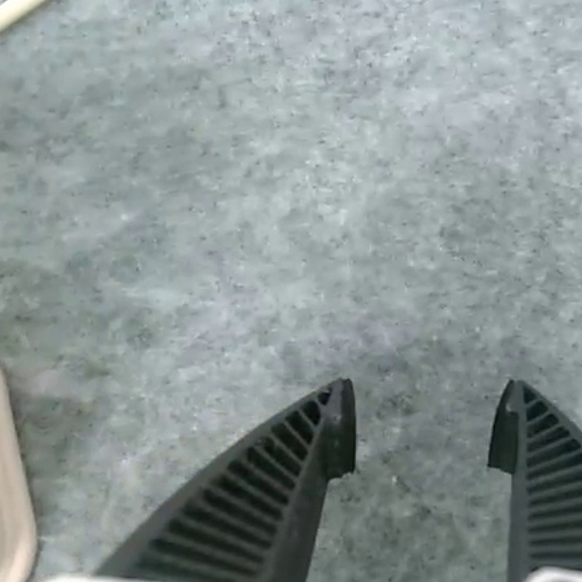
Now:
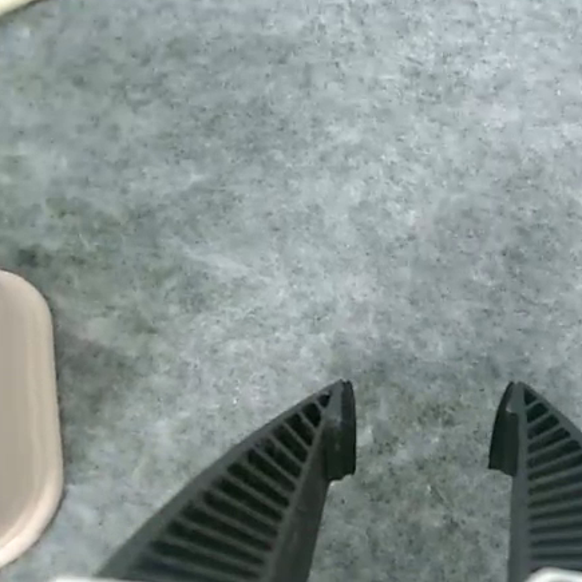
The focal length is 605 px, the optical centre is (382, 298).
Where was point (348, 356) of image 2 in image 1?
[299, 364]
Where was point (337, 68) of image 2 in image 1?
[251, 84]
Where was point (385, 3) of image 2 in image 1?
[290, 10]
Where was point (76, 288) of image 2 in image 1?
[25, 345]
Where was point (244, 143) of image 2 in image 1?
[169, 175]
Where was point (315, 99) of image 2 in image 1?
[232, 118]
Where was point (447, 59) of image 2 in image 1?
[359, 53]
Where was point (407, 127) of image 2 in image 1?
[327, 128]
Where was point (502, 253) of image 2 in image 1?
[439, 234]
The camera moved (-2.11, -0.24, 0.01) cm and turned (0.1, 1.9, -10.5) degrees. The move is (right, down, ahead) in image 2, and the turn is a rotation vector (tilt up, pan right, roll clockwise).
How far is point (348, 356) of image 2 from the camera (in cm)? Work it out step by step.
Same point in image 1: (299, 364)
Lens distortion: small
Without the rotation = (299, 364) rotated by (-0.1, -1.9, 10.5) degrees = (268, 347)
Shift in x = 268 − 348 = -80 px
Pixels from centre = 268 − 382 = -114 px
Depth = (focal length × move right − pixels from centre × move ahead) / shift = (605 × (-2.11) − (-114) × 0.01) / (-80) = (-1276.55 − (-1.14)) / (-80) = -1275.41 / (-80) = 15.9 cm
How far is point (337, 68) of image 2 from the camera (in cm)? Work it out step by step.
Same point in image 1: (251, 84)
Lens distortion: small
Without the rotation = (251, 84) rotated by (-0.1, -1.9, 10.5) degrees = (272, 62)
Shift in x = 272 − 337 = -65 px
Pixels from centre = 272 − 382 = -110 px
Depth = (focal length × move right − pixels from centre × move ahead) / shift = (605 × (-2.11) − (-110) × 0.01) / (-65) = (-1276.55 − (-1.1)) / (-65) = -1275.45 / (-65) = 19.6 cm
